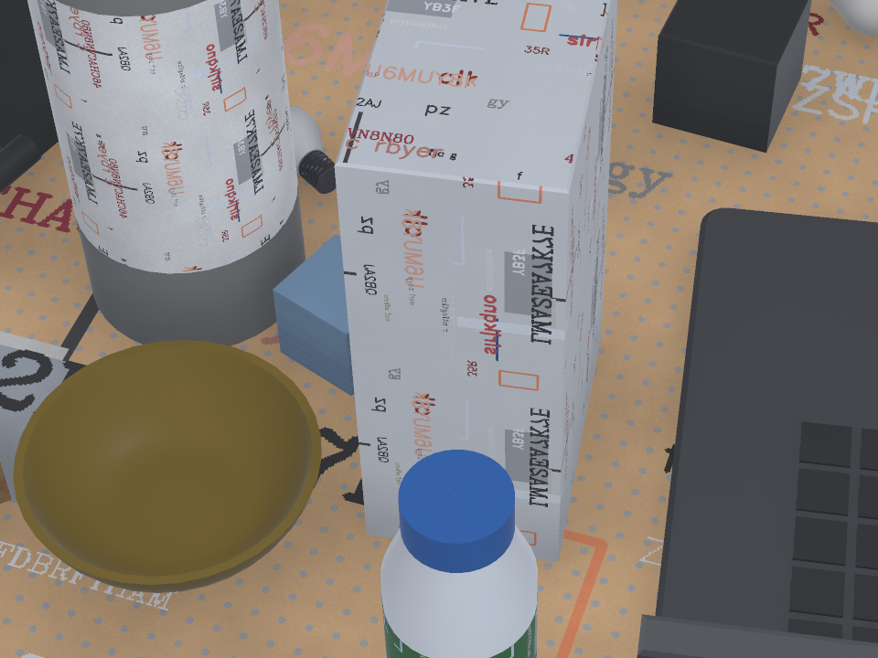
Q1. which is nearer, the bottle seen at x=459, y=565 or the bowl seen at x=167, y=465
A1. The bottle.

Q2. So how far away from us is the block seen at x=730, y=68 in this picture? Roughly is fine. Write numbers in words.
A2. Seventy-six centimetres.

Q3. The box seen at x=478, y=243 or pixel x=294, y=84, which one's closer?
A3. The box seen at x=478, y=243.

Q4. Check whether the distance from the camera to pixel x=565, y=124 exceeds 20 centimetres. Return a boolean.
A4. True

